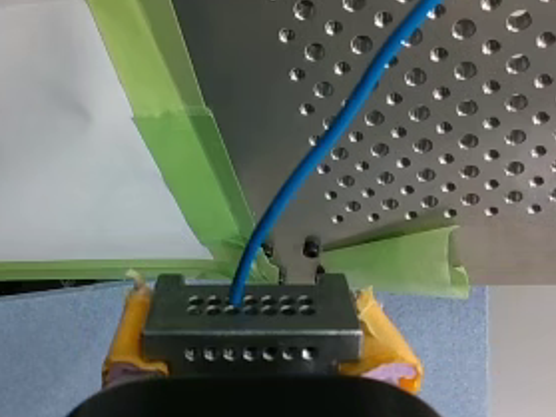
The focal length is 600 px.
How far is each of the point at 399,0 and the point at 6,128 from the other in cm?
22.7

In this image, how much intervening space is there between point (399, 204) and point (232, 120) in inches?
4.08

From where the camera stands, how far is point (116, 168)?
0.347 meters

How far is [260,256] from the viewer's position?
38.5cm

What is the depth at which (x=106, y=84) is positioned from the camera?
0.984ft

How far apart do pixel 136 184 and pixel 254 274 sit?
0.103 meters

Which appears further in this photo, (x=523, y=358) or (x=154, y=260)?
(x=523, y=358)

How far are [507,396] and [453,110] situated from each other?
38.4cm

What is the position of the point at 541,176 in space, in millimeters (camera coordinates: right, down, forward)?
(128, -15, 305)

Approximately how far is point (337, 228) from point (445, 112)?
0.102m

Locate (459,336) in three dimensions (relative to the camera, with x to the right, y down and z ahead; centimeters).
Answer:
(13.7, 9.7, 46.1)

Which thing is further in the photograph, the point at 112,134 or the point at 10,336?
the point at 10,336

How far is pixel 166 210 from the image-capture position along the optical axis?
372 millimetres

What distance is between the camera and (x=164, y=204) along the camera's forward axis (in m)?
0.367

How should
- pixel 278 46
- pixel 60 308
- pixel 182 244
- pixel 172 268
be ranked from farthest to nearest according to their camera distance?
pixel 60 308, pixel 172 268, pixel 182 244, pixel 278 46

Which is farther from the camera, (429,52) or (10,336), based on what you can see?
(10,336)

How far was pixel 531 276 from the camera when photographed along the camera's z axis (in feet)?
1.201

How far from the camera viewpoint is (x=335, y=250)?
1.222 ft

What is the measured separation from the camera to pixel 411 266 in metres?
0.357

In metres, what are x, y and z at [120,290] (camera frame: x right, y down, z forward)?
(-0.122, 0.063, 0.456)

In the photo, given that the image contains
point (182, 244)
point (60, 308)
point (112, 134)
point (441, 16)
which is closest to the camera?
point (441, 16)

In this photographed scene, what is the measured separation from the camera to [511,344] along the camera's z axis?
512 mm

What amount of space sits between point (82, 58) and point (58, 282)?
0.236 metres
